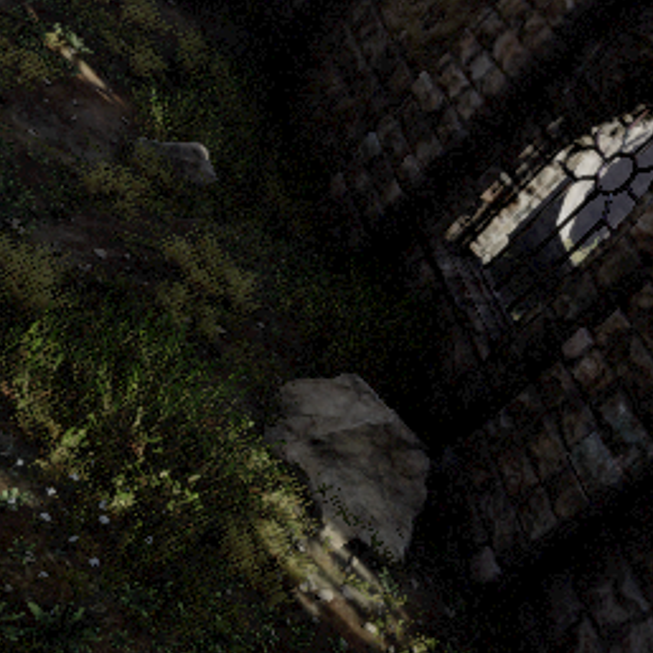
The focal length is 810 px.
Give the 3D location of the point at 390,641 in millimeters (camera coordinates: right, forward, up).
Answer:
(473, 5695, -2305)

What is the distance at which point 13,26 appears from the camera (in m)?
9.91

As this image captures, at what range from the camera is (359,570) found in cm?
605

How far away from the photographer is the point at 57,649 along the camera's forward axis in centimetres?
404

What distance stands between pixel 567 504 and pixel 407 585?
1.43 meters

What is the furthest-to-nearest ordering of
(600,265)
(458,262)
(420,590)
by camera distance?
(458,262) > (600,265) > (420,590)

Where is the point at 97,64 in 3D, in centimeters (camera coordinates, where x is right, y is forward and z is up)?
(-262, 1058, 303)

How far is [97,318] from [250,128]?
641cm

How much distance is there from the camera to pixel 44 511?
4824 mm

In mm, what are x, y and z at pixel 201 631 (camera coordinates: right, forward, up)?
(-707, 4741, -1801)

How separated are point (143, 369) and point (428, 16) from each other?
7.57 meters

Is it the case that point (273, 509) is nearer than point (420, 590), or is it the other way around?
point (273, 509)

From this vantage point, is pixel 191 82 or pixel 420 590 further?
pixel 191 82

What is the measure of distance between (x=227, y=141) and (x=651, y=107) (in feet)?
18.6

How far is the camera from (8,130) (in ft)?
28.0

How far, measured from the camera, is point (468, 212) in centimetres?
910

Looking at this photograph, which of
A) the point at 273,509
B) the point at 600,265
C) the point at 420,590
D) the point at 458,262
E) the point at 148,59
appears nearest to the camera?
the point at 273,509

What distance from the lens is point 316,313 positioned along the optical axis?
810 cm

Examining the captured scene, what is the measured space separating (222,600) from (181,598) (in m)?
0.24

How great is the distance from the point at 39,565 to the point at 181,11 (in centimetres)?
976

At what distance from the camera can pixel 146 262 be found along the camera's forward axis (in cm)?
757

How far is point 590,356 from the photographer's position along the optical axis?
6.52 meters
